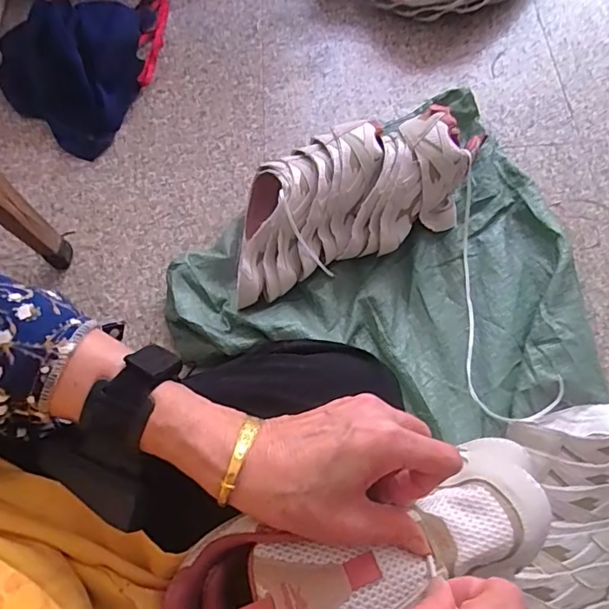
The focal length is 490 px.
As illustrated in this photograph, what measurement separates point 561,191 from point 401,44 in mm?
522

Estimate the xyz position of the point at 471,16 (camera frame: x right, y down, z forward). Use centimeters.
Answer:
(39.5, -68.2, 116.8)

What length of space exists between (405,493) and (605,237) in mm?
816

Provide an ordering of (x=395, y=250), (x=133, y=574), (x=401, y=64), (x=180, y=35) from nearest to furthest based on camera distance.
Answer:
(x=133, y=574)
(x=395, y=250)
(x=401, y=64)
(x=180, y=35)

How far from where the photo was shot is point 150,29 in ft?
4.010

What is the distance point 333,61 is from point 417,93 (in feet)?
0.684

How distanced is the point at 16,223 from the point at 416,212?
2.039 feet

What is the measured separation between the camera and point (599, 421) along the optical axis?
0.737 m

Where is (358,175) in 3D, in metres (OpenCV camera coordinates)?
(0.086, -0.205, 0.786)

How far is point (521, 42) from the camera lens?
112.2 centimetres

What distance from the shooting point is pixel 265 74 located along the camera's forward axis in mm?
1129

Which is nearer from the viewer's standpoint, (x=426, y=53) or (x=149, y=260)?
(x=149, y=260)

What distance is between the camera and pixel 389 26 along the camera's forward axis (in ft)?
3.951

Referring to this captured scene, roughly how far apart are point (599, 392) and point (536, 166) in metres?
0.457

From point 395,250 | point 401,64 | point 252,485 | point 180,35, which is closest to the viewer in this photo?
point 252,485

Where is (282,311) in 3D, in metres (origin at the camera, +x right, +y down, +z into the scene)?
(-0.036, 0.010, 0.794)

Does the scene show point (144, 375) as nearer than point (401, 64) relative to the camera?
Yes

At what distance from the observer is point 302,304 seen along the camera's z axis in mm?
835

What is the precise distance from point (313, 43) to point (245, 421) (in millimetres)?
1103

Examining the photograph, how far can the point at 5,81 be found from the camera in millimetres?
1075

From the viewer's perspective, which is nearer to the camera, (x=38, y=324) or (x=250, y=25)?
(x=38, y=324)

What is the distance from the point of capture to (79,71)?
0.968 metres

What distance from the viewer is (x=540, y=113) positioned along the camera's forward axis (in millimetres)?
1031
